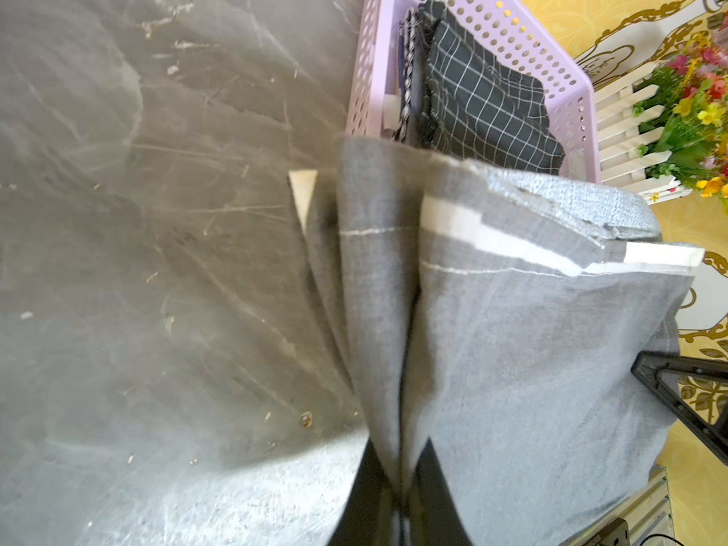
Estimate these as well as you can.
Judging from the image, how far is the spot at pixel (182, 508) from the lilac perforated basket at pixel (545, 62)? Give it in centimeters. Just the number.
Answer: 55.3
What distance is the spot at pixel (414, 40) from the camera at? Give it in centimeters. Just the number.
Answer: 28.2
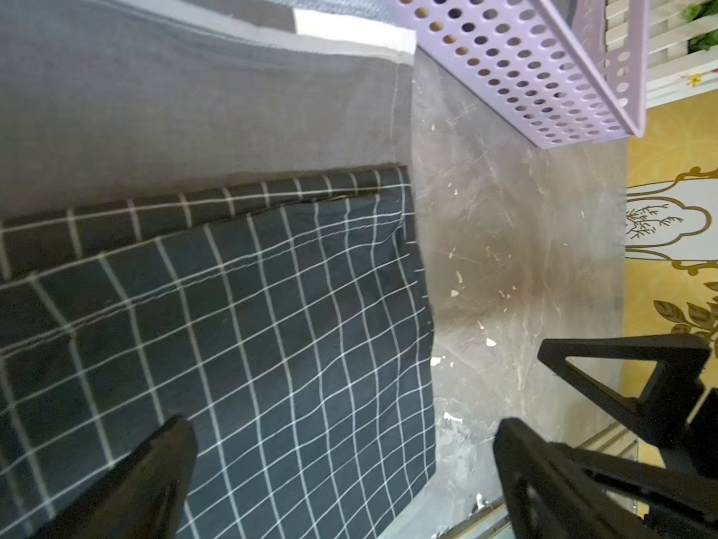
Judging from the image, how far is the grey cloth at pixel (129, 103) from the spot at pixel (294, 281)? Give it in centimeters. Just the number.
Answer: 9.3
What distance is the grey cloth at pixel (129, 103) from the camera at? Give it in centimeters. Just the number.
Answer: 11.0
